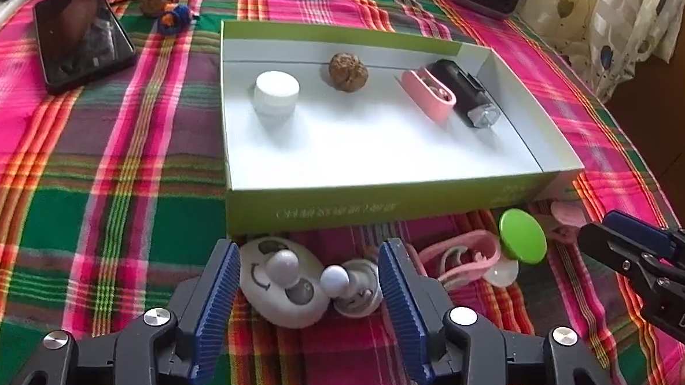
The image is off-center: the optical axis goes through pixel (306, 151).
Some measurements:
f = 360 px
How many centimeters is the black light from the camera along each axis? The axes are x right, y down, z forward; give signed x, y, z. Answer: (12.4, -4.9, 25.3)
From the gripper camera's point of view, where exactly is the black phone? Please answer with x, y, z in centimeters using the axes x right, y down, z forward. Answer: (-18.2, -9.4, 23.2)
Using a camera-centered coordinate system with x right, y down, z forward, where is the blue toy, in centimeters? Answer: (-10.7, -11.5, 26.6)
What is the position of the walnut expressed in the camera frame? Axes: x right, y down, z forward. Answer in centimeters. Answer: (2.7, -5.9, 23.7)
Determine the 3D coordinates of the pink clip in the camera frame, defined as x right, y down, z forward, and express them in centimeters. Answer: (8.8, -4.5, 24.4)
